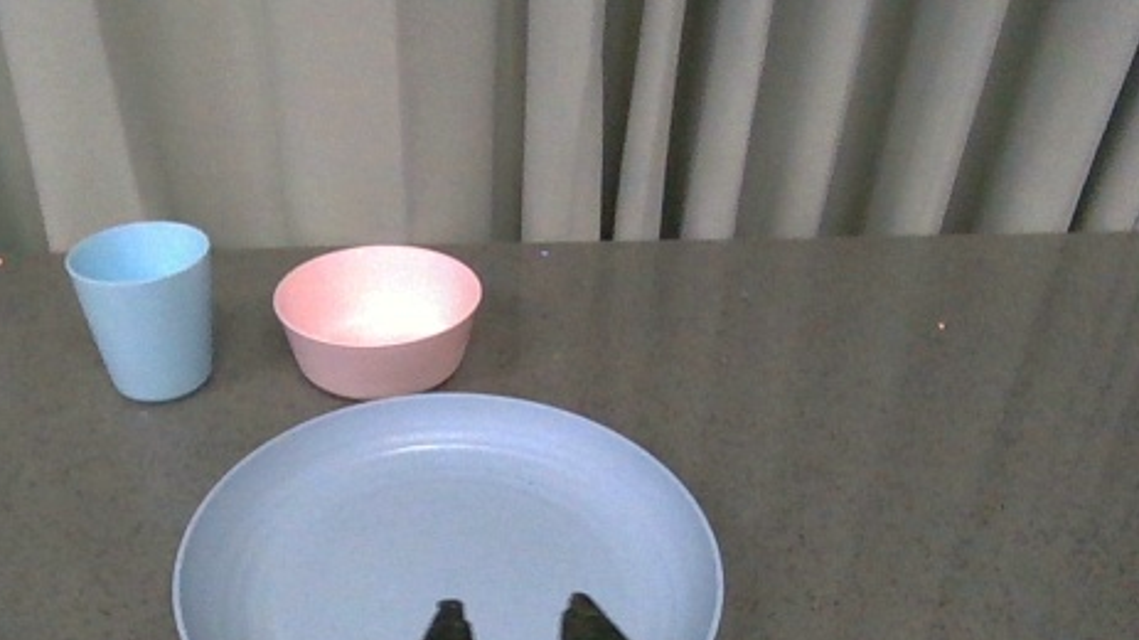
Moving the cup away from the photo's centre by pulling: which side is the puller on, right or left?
Left.

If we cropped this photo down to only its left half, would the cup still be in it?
Yes.

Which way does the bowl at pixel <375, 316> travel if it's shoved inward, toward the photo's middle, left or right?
Right.

